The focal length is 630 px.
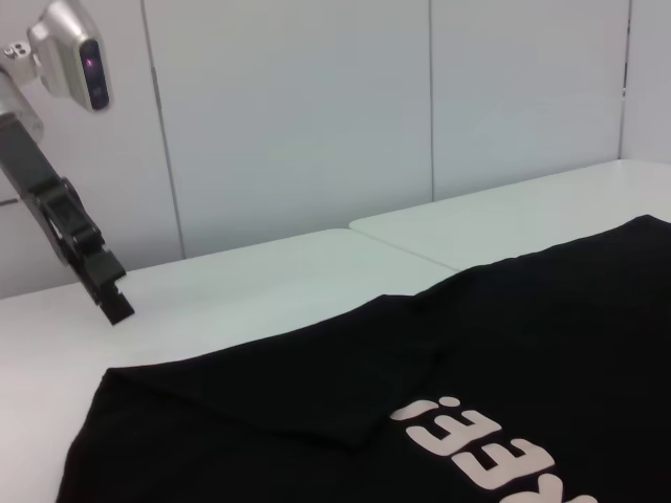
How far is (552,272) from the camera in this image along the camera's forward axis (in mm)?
647

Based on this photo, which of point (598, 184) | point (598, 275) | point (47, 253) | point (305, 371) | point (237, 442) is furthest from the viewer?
point (598, 184)

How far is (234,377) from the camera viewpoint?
47.7 cm

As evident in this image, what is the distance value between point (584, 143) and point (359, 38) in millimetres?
475

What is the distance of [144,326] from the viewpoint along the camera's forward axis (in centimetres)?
60.2

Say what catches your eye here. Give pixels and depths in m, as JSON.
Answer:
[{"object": "shirt", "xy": [545, 315], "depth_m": 0.553}]

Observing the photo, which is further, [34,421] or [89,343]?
[89,343]

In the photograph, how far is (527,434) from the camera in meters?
0.39

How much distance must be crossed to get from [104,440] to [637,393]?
0.35 metres

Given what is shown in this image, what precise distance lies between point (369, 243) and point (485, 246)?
14.4 centimetres

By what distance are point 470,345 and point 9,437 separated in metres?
0.34

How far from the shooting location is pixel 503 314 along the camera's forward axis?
1.837 ft

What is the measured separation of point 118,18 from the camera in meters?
0.73

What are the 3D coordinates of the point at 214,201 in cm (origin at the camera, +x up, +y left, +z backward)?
(6.9, 17.0, -84.6)

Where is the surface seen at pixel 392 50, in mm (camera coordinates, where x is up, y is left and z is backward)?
(285, -71, -897)

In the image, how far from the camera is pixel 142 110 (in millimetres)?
775

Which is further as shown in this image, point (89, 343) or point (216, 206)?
point (216, 206)

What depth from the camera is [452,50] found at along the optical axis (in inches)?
36.96
